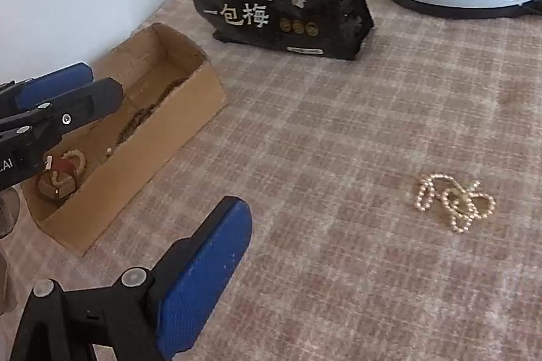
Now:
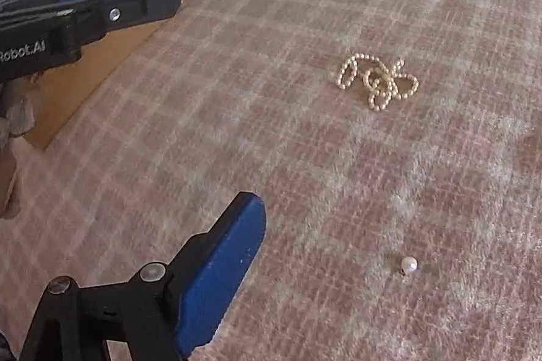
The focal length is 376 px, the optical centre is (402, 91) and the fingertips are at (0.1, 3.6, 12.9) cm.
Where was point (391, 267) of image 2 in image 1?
out of view
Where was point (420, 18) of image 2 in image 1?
[483, 129]
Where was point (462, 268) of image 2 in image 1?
out of view
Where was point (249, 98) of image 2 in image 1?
[325, 222]
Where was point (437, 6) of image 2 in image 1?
[496, 115]
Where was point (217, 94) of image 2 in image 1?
[288, 216]
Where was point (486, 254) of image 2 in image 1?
out of view
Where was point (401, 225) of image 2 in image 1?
[498, 338]
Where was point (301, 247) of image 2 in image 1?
out of view
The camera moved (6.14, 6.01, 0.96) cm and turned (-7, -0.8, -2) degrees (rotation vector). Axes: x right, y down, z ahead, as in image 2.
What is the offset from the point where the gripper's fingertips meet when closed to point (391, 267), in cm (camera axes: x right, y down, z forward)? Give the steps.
Match in image 1: out of view, so can't triangulate
Estimated depth ~ 19.4 cm
Right of the camera ~ -0.6 cm
Down from the camera ~ 9.9 cm
Offset = (right, down, depth) - fingertips = (-0.6, 9.9, 19.4) - (0.1, 3.6, 12.9) = (-0.7, 6.3, 6.5) cm
Between the fingers? no
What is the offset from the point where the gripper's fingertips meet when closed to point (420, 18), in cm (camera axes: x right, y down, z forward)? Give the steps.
Match in image 1: (483, 129)
Lens distortion: small
Corrected for the turn = (483, 129) rotated by (7, 0.8, 2) degrees = (487, 86)
Shift in y = 86 - 18 = 68 px
Pixels from centre = 86 - 91 = -5 px
Depth = (focal length * move down - pixels from centre * move ahead) / shift = (376 * 6.01 - (-5) * 0.96) / 68 = (2259.76 - (-4.8)) / 68 = 2264.56 / 68 = 33.3 cm
Right of the camera = (x - centre x) * depth / focal length = (420 - 402) * 33.3 / 376 = 1.6 cm
Down from the camera = (y - centre y) * depth / focal length = (18 - 91) * 33.3 / 376 = -6.5 cm
Offset = (right, down, depth) - fingertips = (1.6, -6.5, 33.3) - (0.1, 3.6, 12.9) = (1.5, -10.1, 20.4) cm
Between the fingers? no
